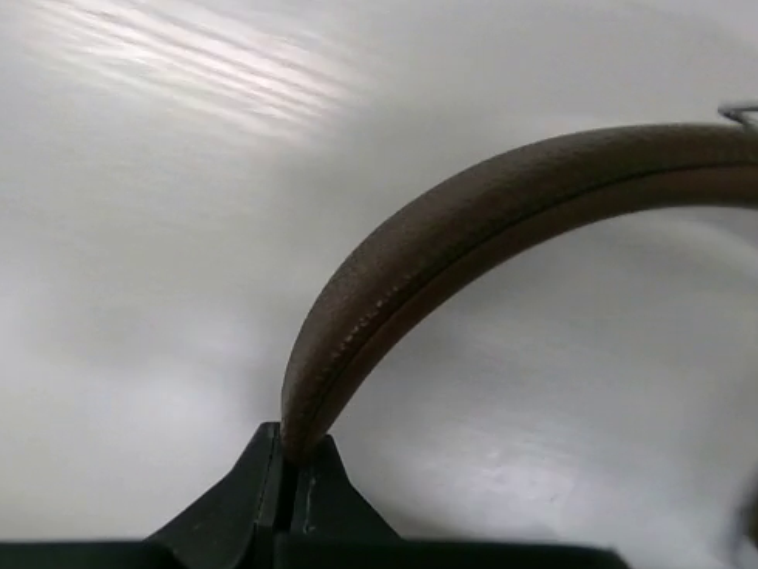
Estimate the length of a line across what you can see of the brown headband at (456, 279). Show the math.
Actual size ≈ 9.4 cm
Opposite edges: (290, 361), (756, 132)
Size in the image = √((756 - 290)² + (361 - 132)²) = 519 px
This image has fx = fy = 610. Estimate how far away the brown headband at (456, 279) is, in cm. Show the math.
Distance = focal length · actual size / size in the image = 610 · 9.4 / 519 = 11.0 cm
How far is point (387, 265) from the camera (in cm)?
10.9
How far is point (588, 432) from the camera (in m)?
0.177
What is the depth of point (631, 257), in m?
0.160
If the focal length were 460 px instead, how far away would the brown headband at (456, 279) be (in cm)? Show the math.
Distance = focal length · actual size / size in the image = 460 · 9.4 / 519 = 8.3 cm
